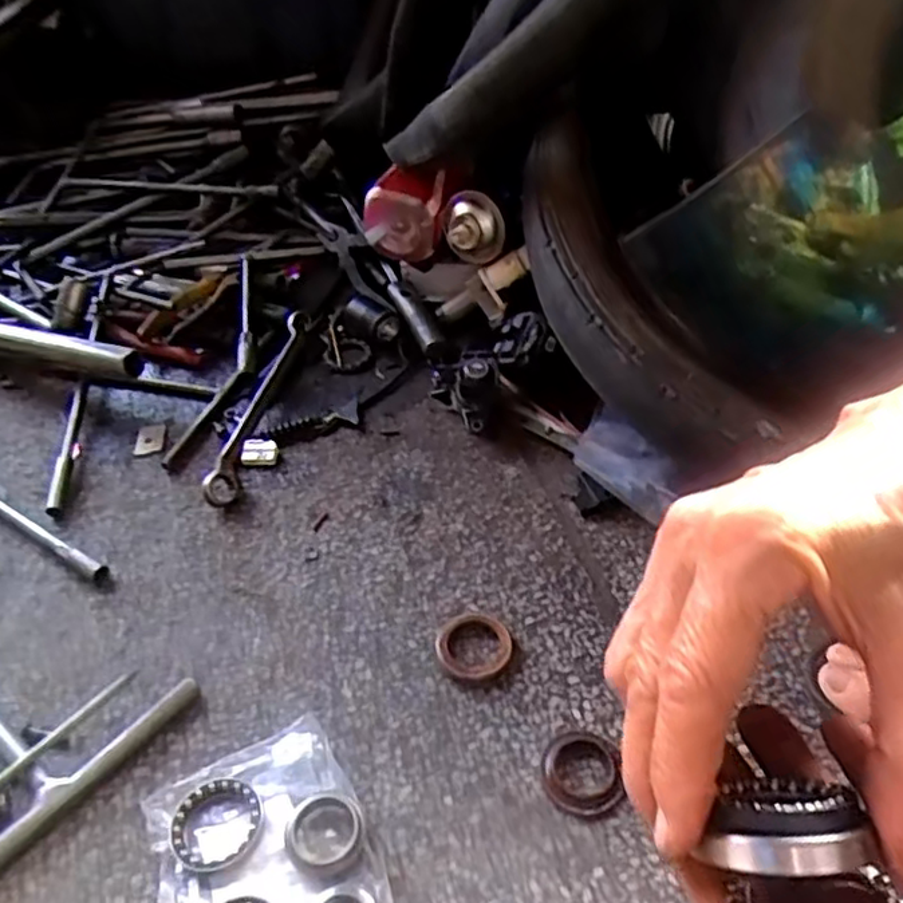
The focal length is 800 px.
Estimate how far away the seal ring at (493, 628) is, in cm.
49.5
